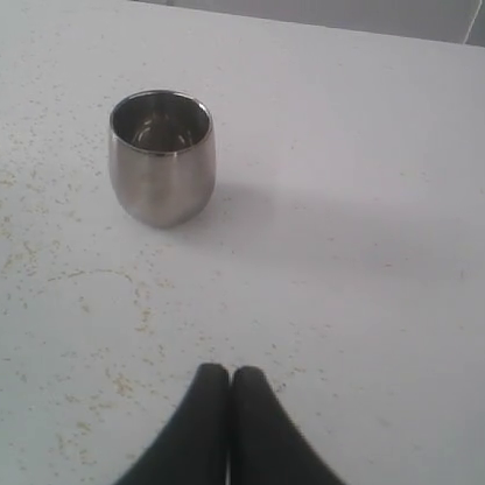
- the small steel cup at (147, 131) z-depth: 40.1 centimeters.
- the small steel cup at (147, 131) est. width: 6.9 centimeters.
